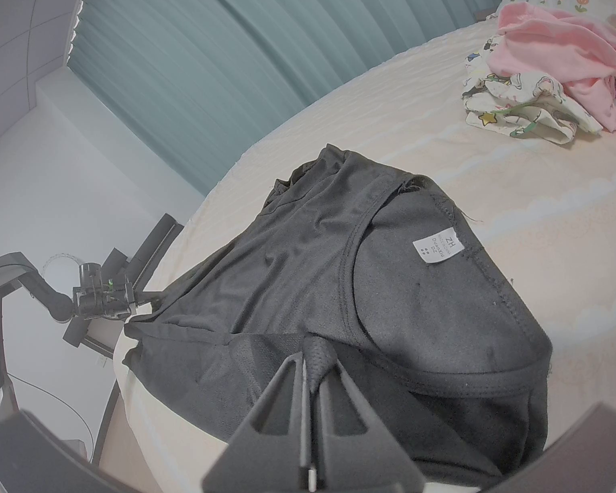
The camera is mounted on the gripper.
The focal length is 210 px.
Prompt: Are the camera and pixel (203, 307) separated by more than 0.51 m? Write 1 for yes and 0 for no.
Response: 0

Prompt: Between pixel (445, 185) and pixel (454, 136), which is further from where the shot was taken? Reply in plain English.
Response: Pixel (454, 136) sits farther back.

Prompt: distance pixel (454, 136) and pixel (298, 331)
I need it in metres. Reply in plain English.
Response: ~0.253 m

Prompt: Does pixel (298, 331) or pixel (292, 370) sit farther from the camera? Reply in plain English.
Response: My answer is pixel (298, 331).

